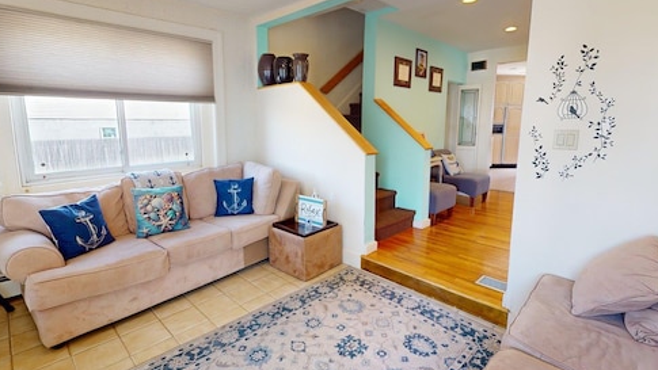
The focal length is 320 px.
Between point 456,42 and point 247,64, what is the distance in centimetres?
326

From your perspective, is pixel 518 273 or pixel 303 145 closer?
pixel 518 273

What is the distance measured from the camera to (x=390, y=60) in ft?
12.9

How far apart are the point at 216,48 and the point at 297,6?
964mm

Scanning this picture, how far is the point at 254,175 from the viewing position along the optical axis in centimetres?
318

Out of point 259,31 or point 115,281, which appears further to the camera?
point 259,31

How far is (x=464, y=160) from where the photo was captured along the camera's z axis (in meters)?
6.04

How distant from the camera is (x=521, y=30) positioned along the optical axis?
164 inches

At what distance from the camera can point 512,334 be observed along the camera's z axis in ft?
4.67

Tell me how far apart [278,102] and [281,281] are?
1.81m

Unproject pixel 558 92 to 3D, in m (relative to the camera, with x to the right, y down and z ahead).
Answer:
(1.26, -0.51, 1.77)

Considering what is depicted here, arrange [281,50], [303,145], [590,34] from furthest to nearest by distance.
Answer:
[281,50]
[303,145]
[590,34]

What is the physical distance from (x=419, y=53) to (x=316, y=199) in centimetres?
283

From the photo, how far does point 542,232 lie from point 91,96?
3440mm

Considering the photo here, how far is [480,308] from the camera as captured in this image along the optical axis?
2.23 metres

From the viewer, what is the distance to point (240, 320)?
223cm

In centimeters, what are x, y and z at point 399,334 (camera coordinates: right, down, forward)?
(43, 92, 208)

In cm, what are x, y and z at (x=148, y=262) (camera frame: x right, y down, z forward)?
(-119, 50, 216)

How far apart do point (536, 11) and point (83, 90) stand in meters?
3.26

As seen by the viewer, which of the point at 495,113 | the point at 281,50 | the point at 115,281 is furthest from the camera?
the point at 495,113

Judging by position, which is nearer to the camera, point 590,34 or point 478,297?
point 590,34

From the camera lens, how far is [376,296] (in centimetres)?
251

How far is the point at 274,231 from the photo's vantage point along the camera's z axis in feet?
9.47
